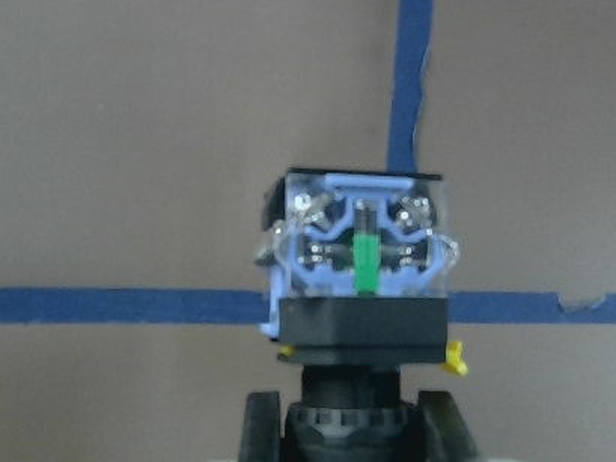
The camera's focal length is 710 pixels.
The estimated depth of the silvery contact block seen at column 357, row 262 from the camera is 13cm.
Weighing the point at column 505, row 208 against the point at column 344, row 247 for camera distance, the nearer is the point at column 344, row 247.
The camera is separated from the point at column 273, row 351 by 19cm.
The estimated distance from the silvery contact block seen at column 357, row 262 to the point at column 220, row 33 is 8cm.
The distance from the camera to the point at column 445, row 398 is 15cm.
